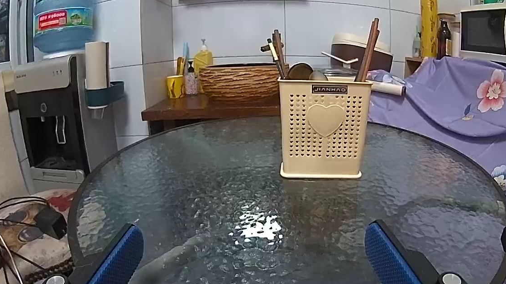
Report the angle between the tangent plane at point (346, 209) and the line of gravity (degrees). 90
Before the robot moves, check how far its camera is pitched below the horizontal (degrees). 18
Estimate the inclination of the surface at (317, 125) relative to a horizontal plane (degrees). 85
